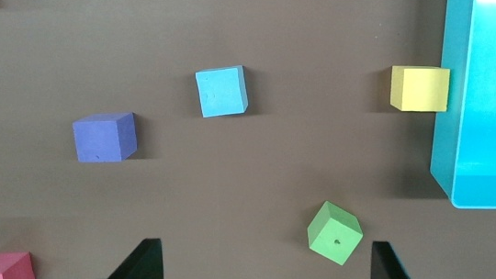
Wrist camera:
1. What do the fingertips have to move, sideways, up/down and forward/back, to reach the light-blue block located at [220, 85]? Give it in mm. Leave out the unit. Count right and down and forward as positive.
(-85, -68, +331)
